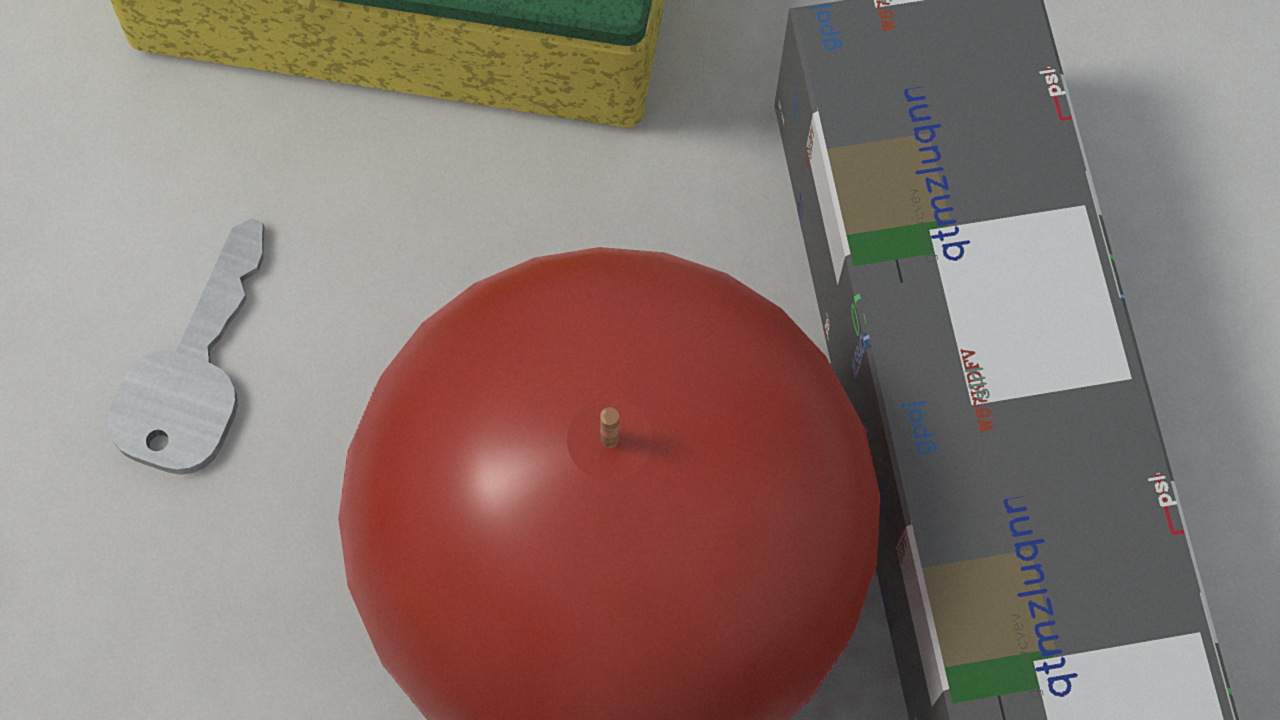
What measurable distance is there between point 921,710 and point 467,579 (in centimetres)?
9.0

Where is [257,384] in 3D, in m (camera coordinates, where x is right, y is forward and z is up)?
(-0.068, 0.386, -0.004)

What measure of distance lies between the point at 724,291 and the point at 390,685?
0.096m

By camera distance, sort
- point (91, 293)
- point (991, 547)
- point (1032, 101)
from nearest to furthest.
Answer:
point (991, 547) < point (1032, 101) < point (91, 293)

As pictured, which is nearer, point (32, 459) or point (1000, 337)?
point (1000, 337)

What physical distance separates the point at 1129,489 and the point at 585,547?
0.095 metres

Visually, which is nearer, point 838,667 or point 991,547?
point 991,547

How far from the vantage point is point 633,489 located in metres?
0.300

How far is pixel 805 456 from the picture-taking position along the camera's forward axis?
0.310 metres

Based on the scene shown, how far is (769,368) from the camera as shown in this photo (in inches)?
12.35

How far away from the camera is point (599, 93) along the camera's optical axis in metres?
0.391

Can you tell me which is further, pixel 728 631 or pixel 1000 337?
pixel 1000 337

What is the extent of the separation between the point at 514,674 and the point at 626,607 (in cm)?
1.9

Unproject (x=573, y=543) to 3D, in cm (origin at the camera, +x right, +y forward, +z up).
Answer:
(-0.9, 29.9, -2.5)

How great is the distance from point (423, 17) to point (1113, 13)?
0.133m

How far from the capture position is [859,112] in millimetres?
363

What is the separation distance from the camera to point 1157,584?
336 millimetres

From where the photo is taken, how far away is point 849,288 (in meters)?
0.356

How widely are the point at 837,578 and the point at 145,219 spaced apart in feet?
0.510

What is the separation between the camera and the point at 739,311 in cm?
32.0

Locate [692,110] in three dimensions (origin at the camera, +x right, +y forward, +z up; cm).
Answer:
(1.0, 40.6, 4.7)

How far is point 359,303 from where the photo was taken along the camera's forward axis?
39.1 cm

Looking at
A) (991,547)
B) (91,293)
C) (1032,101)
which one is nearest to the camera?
(991,547)
